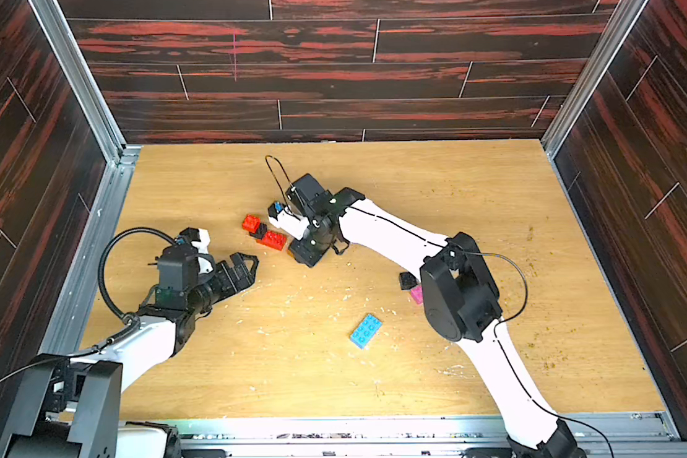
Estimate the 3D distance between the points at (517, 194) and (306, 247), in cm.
58.6
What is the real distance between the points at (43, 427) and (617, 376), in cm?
95.0
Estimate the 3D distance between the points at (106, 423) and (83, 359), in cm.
7.5
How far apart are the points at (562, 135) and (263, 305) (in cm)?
89.0
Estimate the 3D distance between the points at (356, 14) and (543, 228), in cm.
65.7
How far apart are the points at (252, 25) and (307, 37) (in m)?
0.121
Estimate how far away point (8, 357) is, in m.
0.840
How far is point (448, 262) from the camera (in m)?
0.647
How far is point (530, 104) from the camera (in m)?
1.166
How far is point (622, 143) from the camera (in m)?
0.968
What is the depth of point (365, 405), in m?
0.831
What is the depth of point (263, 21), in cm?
95.3
